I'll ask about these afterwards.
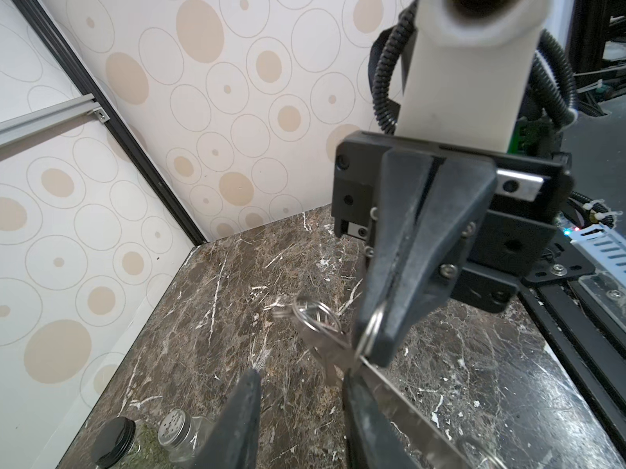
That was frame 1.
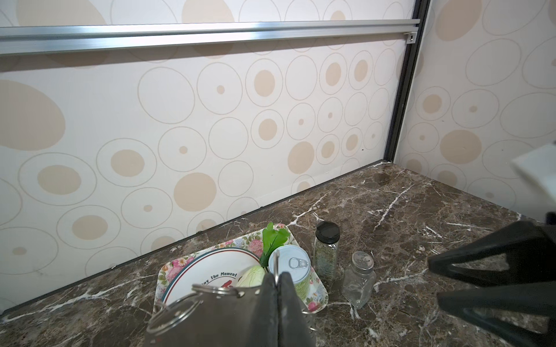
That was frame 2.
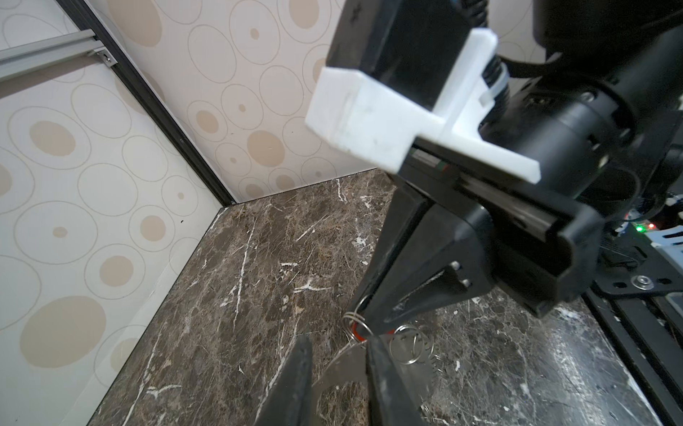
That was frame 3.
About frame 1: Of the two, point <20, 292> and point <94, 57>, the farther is point <94, 57>.
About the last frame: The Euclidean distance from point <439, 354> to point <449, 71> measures 29.7 cm.
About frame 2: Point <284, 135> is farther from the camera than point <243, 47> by 14.2 cm.
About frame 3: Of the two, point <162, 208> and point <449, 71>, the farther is point <162, 208>.
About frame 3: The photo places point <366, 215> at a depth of 48.2 cm.
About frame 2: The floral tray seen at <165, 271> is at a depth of 41.5 cm.
